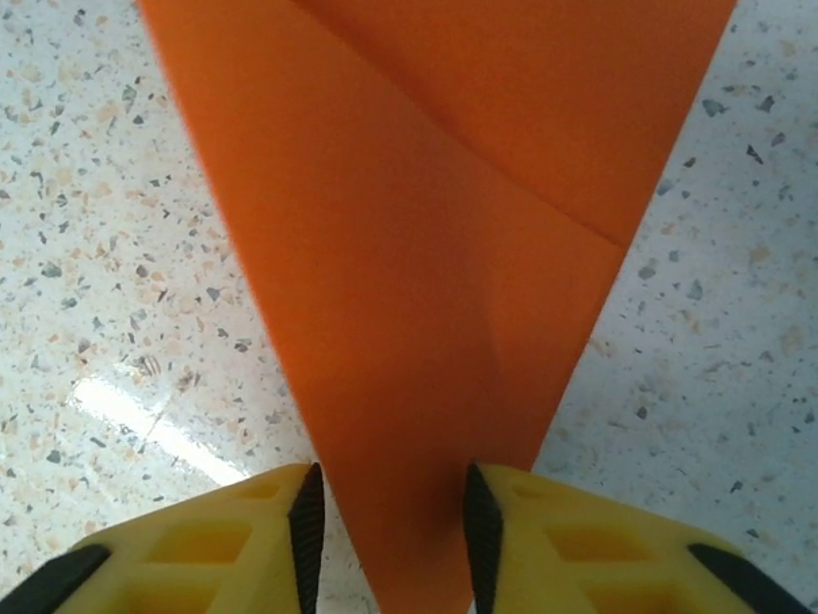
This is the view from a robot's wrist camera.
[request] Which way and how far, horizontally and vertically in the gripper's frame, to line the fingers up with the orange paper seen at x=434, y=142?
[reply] right: 8 mm / up: 52 mm
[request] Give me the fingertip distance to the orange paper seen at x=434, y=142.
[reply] about 66 mm
